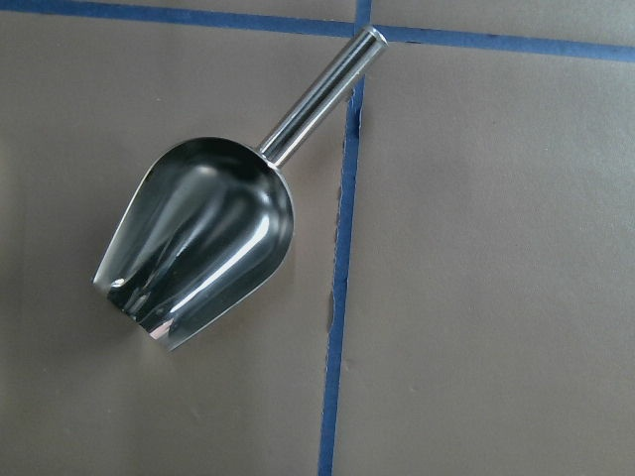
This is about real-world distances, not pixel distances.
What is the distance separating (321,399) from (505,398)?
129mm

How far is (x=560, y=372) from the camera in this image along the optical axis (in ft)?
1.05

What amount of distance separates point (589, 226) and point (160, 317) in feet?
0.98

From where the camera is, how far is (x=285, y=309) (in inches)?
12.49

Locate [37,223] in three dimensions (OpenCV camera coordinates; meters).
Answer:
(-0.192, -0.009, 0.313)

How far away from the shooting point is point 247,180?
0.28 m

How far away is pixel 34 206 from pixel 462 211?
293 millimetres

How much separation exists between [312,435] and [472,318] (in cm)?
13.9

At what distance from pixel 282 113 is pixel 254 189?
0.207ft

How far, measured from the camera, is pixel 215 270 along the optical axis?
0.953 feet

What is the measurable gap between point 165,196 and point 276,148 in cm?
7.6

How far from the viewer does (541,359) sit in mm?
321

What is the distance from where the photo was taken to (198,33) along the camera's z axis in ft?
1.01

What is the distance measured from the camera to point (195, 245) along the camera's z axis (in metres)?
0.29

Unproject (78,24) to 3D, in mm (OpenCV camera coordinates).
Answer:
(-161, -142, 306)

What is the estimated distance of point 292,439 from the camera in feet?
1.06

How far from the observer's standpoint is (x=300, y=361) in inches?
12.56

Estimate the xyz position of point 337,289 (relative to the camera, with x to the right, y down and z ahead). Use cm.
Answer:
(1.3, 3.6, 31.7)
